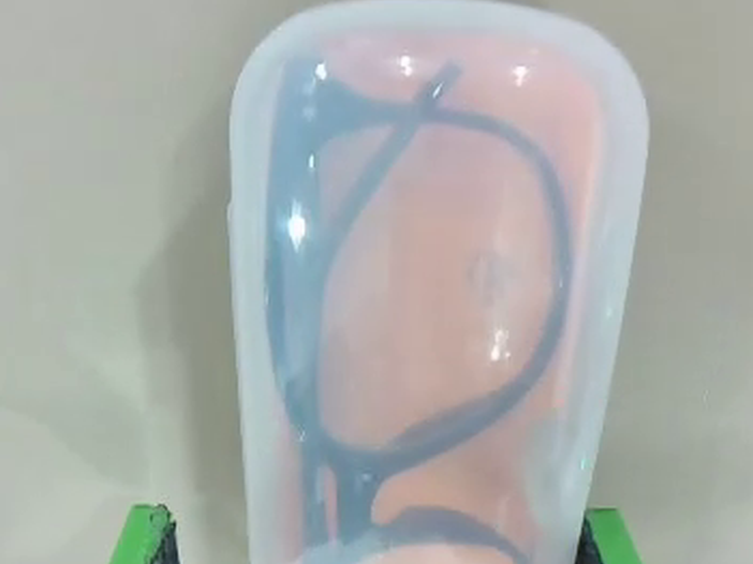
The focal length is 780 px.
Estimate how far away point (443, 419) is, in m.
0.120
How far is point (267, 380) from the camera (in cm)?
12.1
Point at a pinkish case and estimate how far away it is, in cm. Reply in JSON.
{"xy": [436, 277], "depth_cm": 11.4}
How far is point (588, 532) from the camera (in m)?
0.132
